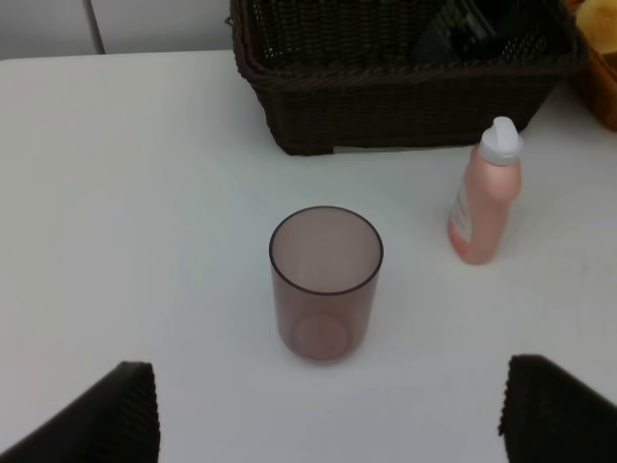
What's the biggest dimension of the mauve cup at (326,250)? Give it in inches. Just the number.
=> 4.1
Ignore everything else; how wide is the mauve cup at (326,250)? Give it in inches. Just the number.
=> 2.5
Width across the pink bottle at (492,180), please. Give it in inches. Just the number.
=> 1.6
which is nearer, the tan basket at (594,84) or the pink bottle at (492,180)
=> pink bottle
